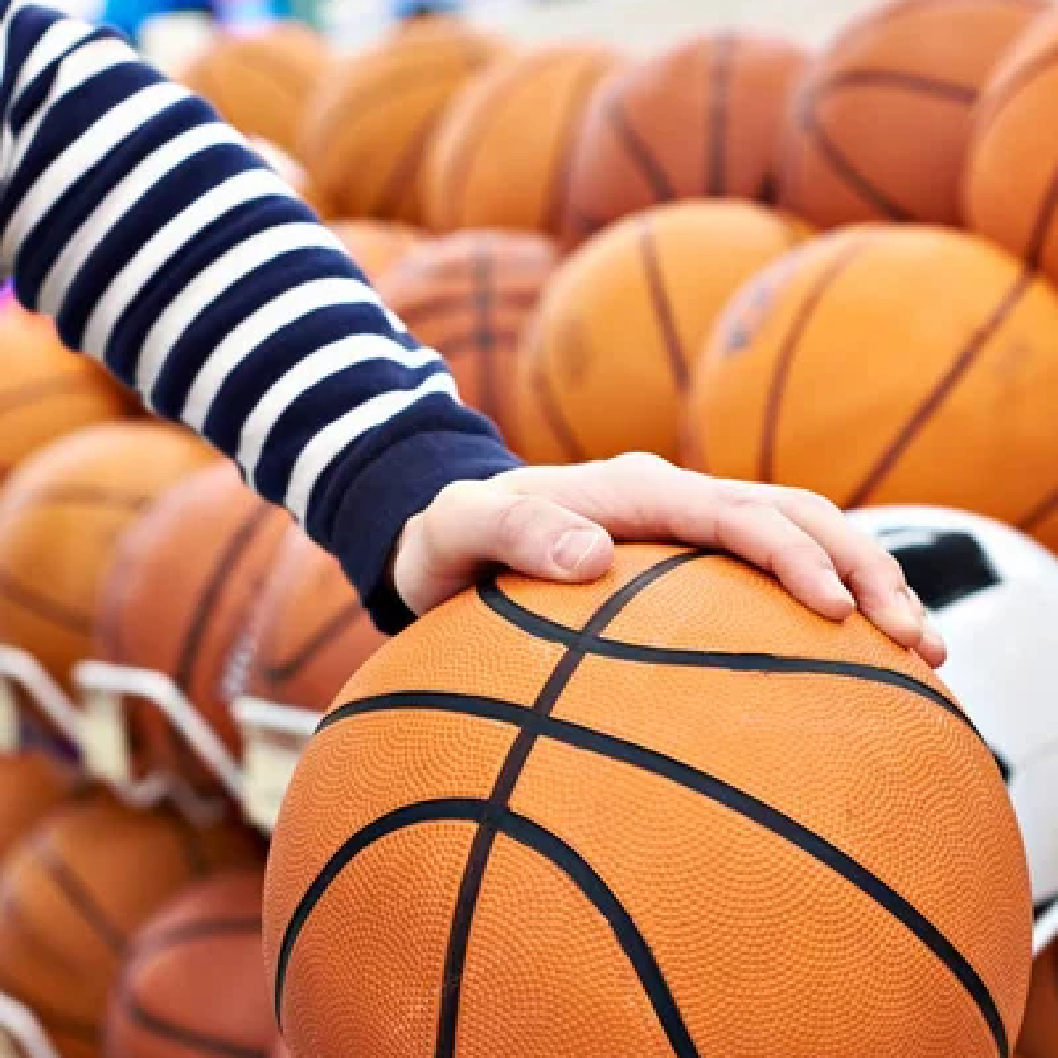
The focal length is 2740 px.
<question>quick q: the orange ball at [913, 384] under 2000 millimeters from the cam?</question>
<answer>yes</answer>
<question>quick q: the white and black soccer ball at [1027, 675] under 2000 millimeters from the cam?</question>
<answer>yes</answer>
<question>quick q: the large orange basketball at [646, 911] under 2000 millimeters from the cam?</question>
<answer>yes</answer>
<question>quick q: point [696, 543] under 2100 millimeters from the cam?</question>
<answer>yes</answer>
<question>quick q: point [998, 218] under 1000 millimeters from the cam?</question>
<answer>no</answer>
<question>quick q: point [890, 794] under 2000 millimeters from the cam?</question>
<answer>yes</answer>
